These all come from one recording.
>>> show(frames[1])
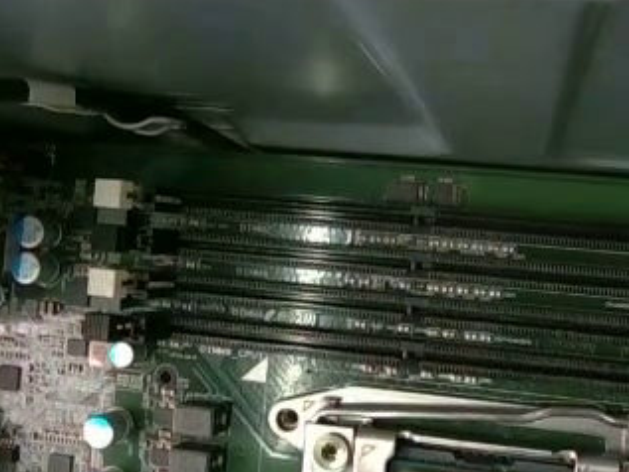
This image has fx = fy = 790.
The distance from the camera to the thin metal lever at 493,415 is 173 millimetres.
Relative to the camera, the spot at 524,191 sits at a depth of 174 millimetres.
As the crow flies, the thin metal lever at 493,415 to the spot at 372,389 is 29 millimetres.
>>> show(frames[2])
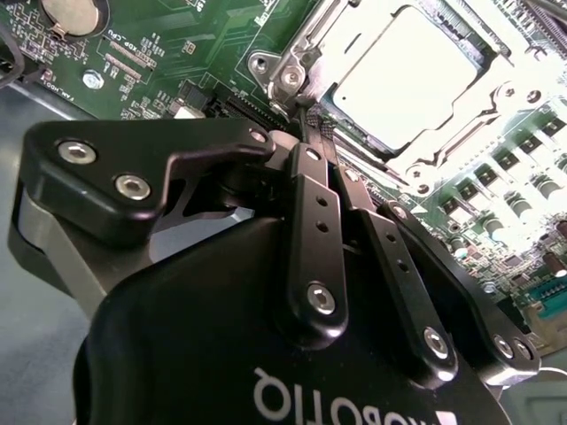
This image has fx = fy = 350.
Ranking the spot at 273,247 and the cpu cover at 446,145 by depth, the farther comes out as the cpu cover at 446,145.
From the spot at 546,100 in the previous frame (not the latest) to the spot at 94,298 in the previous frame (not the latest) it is 127 millimetres.
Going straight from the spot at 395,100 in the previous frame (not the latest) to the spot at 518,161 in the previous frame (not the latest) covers 53 millimetres.
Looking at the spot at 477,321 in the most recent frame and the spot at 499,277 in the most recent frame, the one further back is the spot at 499,277 in the most recent frame.
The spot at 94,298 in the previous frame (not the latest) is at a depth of 194 millimetres.
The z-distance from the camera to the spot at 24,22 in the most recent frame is 131 millimetres.
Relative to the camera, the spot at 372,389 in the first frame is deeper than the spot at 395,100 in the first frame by 55 millimetres.
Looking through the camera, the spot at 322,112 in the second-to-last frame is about 154 millimetres away.
